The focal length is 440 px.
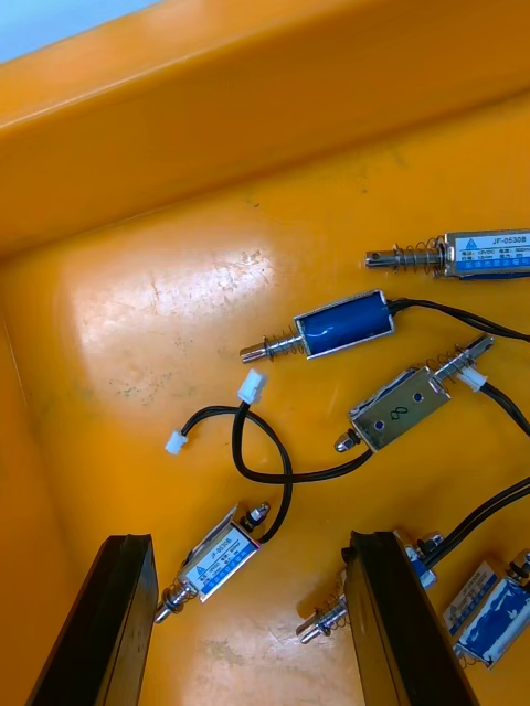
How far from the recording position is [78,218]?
15.3 centimetres

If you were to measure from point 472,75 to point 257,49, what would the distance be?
0.236ft

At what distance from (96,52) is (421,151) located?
4.16 inches

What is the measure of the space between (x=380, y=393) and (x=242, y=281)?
0.062m

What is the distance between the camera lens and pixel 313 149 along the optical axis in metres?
0.146

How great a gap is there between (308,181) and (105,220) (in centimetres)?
7.5

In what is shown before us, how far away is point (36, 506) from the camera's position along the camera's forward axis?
16.5cm

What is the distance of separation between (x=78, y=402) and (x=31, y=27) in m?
0.149

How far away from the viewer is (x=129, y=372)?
0.165 metres

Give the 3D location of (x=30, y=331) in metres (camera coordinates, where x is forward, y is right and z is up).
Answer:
(0.171, -0.089, 0.004)

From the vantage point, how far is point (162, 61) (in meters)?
0.093

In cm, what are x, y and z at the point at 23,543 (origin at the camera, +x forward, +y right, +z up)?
(15.5, -8.3, -7.2)

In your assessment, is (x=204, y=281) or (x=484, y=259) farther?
(x=204, y=281)

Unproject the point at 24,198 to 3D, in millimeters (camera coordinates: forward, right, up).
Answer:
(129, -69, 44)

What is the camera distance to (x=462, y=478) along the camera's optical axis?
0.487 feet

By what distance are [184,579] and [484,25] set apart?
0.183 m

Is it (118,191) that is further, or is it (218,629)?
(218,629)

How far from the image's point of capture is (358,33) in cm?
9.7

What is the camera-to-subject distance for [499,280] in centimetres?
14.5

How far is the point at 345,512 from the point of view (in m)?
0.155

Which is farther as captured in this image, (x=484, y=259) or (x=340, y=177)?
(x=340, y=177)
